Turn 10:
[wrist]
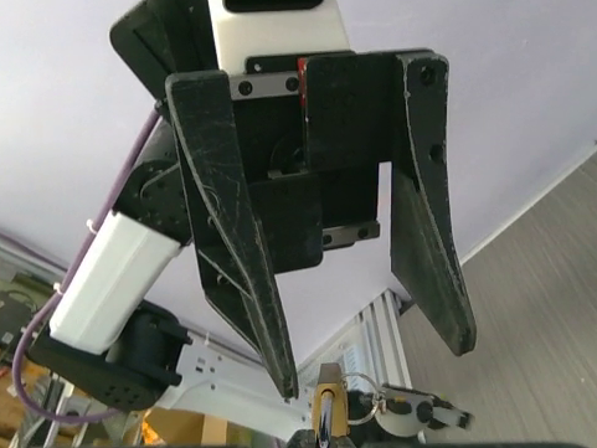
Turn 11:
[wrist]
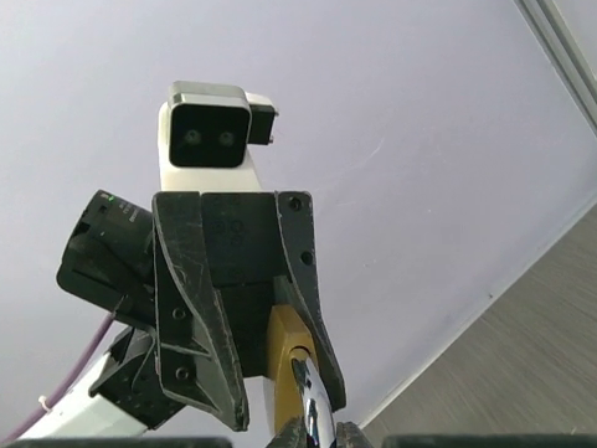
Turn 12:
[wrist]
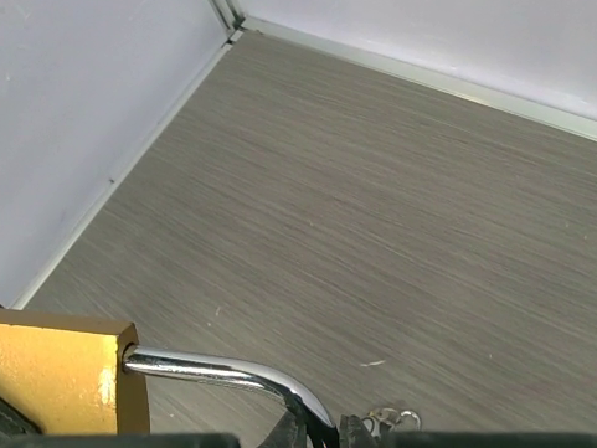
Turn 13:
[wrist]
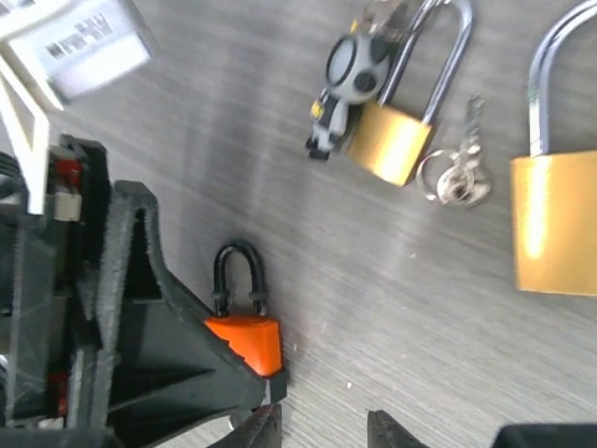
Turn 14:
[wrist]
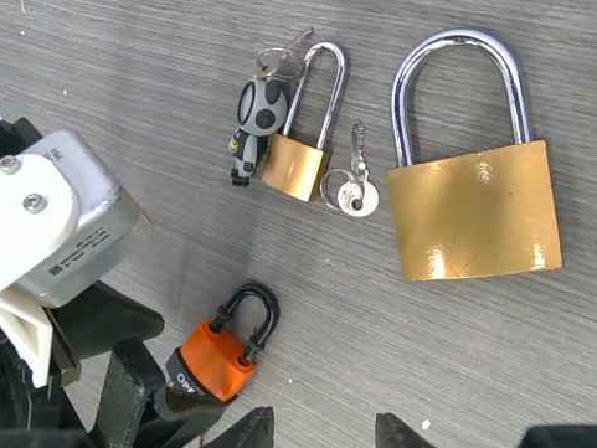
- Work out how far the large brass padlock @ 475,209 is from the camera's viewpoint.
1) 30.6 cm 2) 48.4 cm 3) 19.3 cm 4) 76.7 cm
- 3
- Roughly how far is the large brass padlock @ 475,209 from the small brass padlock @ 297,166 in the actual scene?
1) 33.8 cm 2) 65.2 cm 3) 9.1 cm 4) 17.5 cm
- 3
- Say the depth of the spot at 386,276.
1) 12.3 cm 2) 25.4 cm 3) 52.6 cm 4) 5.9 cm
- 2
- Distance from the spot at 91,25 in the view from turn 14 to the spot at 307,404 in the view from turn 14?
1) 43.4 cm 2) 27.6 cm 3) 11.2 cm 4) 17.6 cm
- 2
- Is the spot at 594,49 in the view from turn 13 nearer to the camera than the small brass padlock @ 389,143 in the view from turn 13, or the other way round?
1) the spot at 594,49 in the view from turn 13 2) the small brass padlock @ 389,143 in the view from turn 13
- 1
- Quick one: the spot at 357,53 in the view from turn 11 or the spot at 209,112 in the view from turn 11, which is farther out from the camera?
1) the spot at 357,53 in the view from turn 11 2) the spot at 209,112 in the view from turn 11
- 1
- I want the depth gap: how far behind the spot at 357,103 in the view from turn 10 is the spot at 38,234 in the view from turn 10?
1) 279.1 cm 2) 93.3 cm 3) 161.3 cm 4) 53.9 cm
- 4
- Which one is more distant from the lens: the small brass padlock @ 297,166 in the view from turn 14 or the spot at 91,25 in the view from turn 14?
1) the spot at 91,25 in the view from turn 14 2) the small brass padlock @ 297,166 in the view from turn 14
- 1
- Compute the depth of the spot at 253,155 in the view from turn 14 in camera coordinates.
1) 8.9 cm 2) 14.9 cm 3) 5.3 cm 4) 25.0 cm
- 4
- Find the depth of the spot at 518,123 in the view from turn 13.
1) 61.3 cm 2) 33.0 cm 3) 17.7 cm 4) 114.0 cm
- 3
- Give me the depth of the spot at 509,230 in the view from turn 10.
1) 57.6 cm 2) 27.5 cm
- 1
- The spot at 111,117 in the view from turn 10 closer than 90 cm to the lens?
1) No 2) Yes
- 2
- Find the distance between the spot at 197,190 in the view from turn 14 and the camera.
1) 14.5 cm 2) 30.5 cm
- 2
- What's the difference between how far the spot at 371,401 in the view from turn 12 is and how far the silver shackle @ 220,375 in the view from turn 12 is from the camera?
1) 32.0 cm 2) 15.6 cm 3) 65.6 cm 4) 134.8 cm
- 1
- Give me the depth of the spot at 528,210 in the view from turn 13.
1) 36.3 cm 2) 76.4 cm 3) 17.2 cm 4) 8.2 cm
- 3
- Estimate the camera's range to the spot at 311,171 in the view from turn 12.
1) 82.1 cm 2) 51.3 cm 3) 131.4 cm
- 2
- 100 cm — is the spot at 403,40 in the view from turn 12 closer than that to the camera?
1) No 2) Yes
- 2
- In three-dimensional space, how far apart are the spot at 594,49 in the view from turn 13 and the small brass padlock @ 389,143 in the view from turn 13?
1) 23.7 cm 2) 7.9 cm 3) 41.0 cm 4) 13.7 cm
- 2
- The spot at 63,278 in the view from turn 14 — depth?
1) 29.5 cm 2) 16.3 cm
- 2
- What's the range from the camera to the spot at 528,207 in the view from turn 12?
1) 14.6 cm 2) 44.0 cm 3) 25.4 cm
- 2
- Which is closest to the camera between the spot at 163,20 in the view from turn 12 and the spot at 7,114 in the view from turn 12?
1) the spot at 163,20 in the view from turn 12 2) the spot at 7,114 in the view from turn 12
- 2
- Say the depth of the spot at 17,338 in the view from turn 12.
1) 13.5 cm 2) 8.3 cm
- 1
